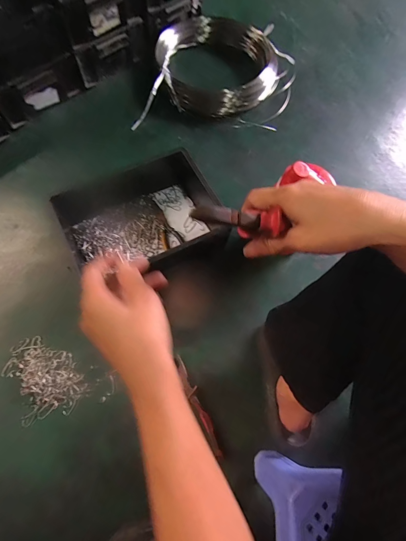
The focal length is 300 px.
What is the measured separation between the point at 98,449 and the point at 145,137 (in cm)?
81.6

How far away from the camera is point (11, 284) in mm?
682

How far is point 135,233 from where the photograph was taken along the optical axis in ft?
2.383

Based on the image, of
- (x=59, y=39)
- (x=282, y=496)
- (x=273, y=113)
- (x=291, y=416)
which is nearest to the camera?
(x=282, y=496)

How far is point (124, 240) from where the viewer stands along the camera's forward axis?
28.26 inches

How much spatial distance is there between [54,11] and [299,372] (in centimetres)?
99.7

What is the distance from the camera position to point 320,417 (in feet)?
1.729

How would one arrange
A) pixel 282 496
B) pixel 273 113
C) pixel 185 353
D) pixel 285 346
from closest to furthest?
pixel 282 496, pixel 285 346, pixel 185 353, pixel 273 113

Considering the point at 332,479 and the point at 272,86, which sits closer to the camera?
the point at 332,479

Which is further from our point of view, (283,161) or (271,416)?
(283,161)

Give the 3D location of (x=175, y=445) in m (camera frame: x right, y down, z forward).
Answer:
(-0.020, 0.126, 0.212)

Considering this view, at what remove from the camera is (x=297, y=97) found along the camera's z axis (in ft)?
3.052

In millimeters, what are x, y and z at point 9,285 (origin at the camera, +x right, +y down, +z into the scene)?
(-446, 34, 682)

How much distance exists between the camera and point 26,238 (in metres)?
0.719

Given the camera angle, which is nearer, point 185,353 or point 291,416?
point 291,416

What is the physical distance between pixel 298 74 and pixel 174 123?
438 millimetres

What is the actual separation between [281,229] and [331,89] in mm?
969

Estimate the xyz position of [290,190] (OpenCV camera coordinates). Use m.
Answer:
(0.072, -0.066, 0.244)

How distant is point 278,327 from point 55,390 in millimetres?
459

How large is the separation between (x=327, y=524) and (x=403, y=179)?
0.854m

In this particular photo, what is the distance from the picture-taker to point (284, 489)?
0.440 meters

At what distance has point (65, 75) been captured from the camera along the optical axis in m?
0.835

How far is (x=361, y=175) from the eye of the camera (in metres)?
0.852
